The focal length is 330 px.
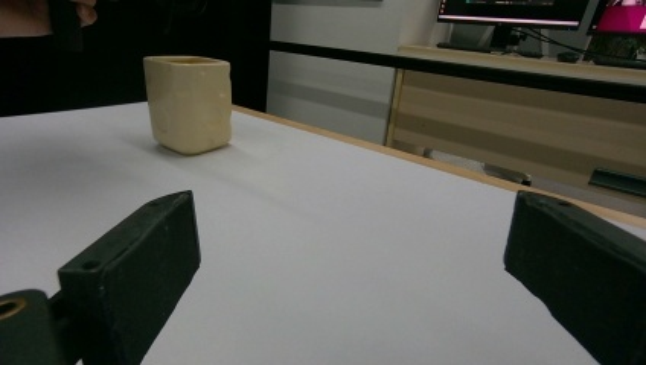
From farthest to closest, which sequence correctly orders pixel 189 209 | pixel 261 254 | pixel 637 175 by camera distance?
1. pixel 637 175
2. pixel 261 254
3. pixel 189 209

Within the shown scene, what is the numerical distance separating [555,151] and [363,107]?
82.2 cm

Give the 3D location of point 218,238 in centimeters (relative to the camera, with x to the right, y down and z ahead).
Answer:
(-8.2, 4.4, 26.2)

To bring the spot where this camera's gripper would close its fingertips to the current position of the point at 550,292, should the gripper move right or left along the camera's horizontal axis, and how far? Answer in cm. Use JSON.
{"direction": "right", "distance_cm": 4.8}

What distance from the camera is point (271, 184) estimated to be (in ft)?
1.175

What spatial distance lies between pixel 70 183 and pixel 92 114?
275mm

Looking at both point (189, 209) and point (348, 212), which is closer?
point (189, 209)

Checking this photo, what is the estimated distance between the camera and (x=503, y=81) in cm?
98.7

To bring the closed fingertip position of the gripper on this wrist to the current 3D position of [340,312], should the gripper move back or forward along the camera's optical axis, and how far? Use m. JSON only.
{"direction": "forward", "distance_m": 0.091}

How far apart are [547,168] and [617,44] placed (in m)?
0.820

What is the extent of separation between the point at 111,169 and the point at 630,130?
147.1 centimetres

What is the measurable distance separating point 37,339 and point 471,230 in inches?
12.41

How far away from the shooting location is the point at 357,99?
163.3cm

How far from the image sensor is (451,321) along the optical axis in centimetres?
20.3

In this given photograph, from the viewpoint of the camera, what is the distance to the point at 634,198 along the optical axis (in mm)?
1170

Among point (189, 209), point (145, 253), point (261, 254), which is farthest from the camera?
point (261, 254)

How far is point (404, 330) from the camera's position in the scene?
0.195m

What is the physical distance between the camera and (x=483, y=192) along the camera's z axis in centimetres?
38.8

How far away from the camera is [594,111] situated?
44.86 inches

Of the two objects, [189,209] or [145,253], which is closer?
[145,253]

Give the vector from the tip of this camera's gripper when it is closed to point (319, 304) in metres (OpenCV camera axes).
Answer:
(-0.011, 0.070, 0.095)

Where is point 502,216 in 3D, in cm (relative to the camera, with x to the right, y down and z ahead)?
(18.3, 3.5, 33.6)

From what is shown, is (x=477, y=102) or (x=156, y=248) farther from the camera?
(x=477, y=102)

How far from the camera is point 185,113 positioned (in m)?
0.386

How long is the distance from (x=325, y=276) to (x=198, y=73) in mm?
279

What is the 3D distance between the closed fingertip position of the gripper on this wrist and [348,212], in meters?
0.208

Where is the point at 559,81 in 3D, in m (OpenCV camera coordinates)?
(0.667, -0.284, 0.923)
